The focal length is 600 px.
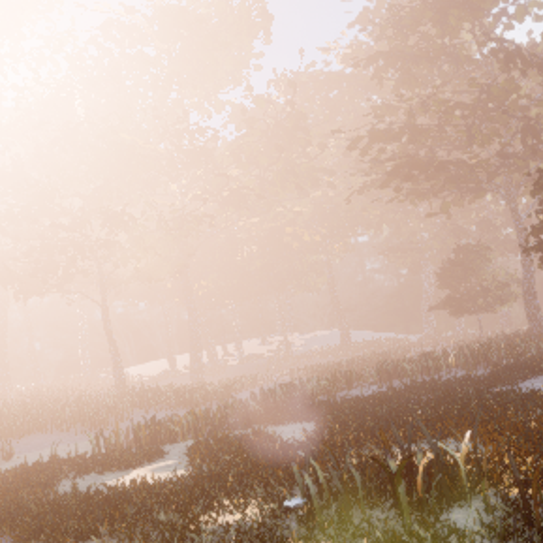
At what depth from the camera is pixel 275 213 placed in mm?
58707

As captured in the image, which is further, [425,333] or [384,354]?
[425,333]

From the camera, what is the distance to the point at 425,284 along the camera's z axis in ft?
210

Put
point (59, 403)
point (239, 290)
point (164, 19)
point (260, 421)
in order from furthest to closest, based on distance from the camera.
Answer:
point (239, 290) → point (164, 19) → point (59, 403) → point (260, 421)

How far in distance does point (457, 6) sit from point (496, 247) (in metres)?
26.7

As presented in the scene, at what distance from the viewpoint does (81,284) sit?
53.5 meters

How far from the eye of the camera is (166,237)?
154ft

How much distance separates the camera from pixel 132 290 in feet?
224

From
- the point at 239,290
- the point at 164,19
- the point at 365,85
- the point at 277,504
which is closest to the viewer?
the point at 277,504

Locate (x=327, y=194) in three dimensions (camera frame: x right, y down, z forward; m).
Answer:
(5.21, -7.40, 62.17)

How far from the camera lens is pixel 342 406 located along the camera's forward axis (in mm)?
19752

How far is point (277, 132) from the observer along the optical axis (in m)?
51.6

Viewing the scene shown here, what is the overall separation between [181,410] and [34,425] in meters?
8.85

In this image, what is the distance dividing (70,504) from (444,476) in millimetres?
6818

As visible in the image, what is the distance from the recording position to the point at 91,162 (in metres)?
43.1

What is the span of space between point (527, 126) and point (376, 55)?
11.6 metres

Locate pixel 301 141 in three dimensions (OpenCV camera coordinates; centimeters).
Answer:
(203, -998, 4919)

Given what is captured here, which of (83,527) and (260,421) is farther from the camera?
(260,421)

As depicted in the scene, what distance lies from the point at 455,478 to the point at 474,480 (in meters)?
0.53

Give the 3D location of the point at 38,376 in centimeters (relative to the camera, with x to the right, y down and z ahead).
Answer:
(-2900, 1310, 7058)

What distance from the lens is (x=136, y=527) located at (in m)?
9.16

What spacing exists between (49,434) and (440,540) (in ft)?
95.9

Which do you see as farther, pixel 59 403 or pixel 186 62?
pixel 186 62
